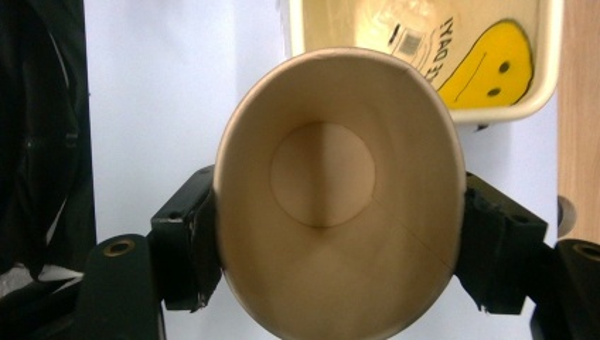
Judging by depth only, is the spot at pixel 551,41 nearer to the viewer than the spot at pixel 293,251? no
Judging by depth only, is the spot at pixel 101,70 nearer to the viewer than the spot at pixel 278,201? no
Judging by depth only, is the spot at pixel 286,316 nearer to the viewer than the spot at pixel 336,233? yes
